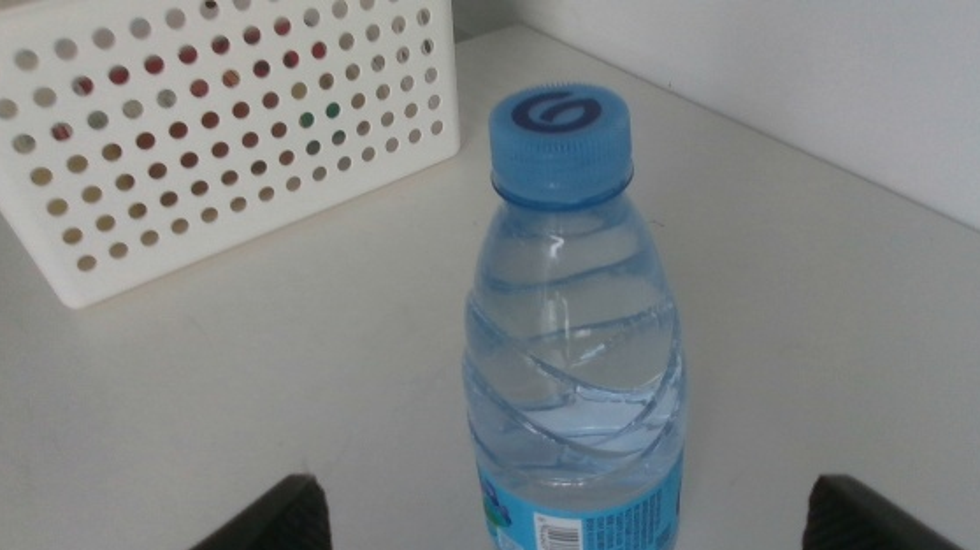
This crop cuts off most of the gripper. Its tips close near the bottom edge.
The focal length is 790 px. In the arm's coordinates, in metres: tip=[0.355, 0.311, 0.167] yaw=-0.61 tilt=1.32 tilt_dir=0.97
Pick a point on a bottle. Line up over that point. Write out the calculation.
Bottle: at (575, 376)
Going straight down, the gripper lands: below the picture
Gap right in the picture ≈ 0.004 m
Gap up in the picture ≈ 0.075 m
Picture right, in the arm's axes = (cos(yaw), sin(yaw)) = (cos(-0.61), sin(-0.61)) = (0.820, -0.573)
Picture up, in the arm's axes = (-sin(yaw), cos(yaw)) = (0.573, 0.820)
Move = gap right × picture right + gap up × picture up = 0.004 × (0.820, -0.573) + 0.075 × (0.573, 0.820) = (0.046, 0.059) m
Target = tip + move = (0.355, 0.311) + (0.046, 0.059) = (0.401, 0.370) m
Length of the move = √(0.046² + 0.059²) = 0.075 m
Lined up already (within 0.02 m)? 0.075 ≥ 0.02, so no
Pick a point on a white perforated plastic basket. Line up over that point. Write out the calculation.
White perforated plastic basket: at (181, 122)
Going straight down, the gripper lands: below the picture
Gap right in the picture ≈ -0.176 m
Gap up in the picture ≈ 0.288 m
Picture right, in the arm's axes = (cos(yaw), sin(yaw)) = (cos(-0.61), sin(-0.61)) = (0.820, -0.573)
Picture up, in the arm's axes = (-sin(yaw), cos(yaw)) = (0.573, 0.820)
Move = gap right × picture right + gap up × picture up = -0.176 × (0.820, -0.573) + 0.288 × (0.573, 0.820) = (0.021, 0.337) m
Target = tip + move = (0.355, 0.311) + (0.021, 0.337) = (0.376, 0.648) m
Length of the move = √(0.021² + 0.337²) = 0.338 m
Lined up already (within 0.02 m)? 0.338 ≥ 0.02, so no
